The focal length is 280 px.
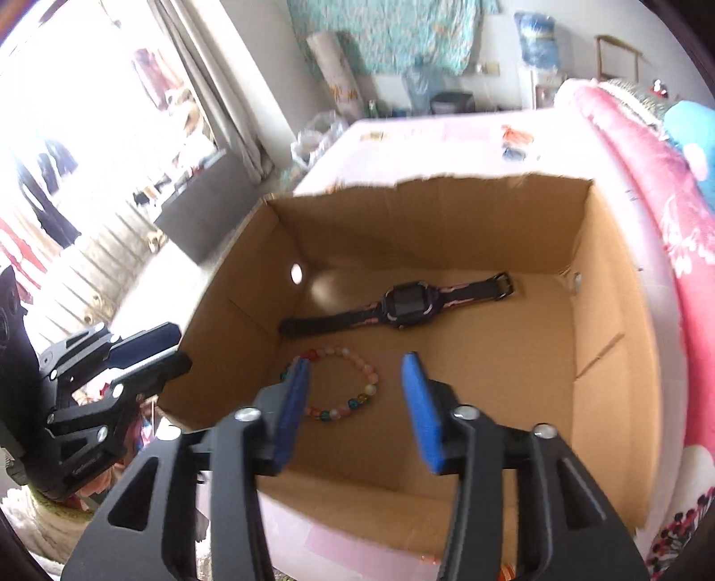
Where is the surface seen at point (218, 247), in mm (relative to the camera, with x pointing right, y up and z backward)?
(-830, 288, -1498)

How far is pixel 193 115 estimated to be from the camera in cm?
130.9

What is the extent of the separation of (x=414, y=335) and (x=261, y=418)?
0.639ft

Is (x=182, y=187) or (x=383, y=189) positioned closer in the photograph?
(x=383, y=189)

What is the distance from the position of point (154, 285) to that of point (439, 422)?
2124mm

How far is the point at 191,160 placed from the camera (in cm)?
127.9

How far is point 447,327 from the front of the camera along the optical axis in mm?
242

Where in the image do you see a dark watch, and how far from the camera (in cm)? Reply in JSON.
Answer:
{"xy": [405, 303], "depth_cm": 25.7}

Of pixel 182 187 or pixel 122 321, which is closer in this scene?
pixel 182 187

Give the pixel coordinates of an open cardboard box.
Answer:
(603,358)

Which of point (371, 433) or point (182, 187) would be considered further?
point (182, 187)

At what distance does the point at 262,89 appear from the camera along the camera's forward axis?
122.5cm

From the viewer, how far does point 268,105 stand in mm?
1329

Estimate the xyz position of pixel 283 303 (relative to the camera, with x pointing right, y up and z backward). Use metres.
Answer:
(-0.081, -0.009, -0.302)

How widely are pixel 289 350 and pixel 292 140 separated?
5.505 ft

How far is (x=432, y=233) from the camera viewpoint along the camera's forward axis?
24.5 cm

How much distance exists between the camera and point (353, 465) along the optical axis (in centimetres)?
20.1

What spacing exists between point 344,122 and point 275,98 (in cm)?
51.8

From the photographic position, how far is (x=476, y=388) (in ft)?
0.664
